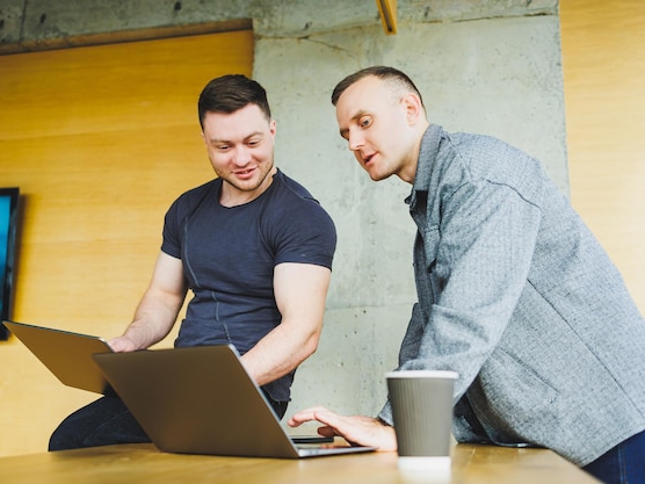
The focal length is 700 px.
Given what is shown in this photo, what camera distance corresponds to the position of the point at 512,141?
8.27ft

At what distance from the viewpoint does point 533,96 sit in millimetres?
2546

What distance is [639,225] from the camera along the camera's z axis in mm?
2499

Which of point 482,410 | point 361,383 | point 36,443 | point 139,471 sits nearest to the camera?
point 139,471

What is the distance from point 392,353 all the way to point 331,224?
32.0 inches

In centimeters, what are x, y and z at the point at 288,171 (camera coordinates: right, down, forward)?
(-13, -27, 269)

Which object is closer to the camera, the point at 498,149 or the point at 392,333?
the point at 498,149

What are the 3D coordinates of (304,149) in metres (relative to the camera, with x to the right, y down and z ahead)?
(-0.07, -0.35, 2.69)

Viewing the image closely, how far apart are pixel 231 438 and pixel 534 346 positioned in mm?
521

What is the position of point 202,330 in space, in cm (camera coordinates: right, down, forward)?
(-30, 22, 175)

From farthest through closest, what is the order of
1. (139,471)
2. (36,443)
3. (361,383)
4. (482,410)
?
(36,443), (361,383), (482,410), (139,471)

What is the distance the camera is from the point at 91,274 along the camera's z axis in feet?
10.2

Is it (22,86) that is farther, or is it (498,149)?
(22,86)

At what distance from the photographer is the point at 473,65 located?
8.61ft

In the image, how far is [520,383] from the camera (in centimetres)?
113

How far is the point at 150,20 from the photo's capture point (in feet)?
10.3

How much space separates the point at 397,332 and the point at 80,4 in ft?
6.98

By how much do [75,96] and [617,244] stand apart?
2467mm

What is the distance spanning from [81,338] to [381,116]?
741 millimetres

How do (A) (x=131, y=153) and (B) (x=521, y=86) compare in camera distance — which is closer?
(B) (x=521, y=86)

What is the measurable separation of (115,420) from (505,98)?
5.78ft

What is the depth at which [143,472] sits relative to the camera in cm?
82

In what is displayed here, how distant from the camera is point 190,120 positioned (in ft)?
10.2
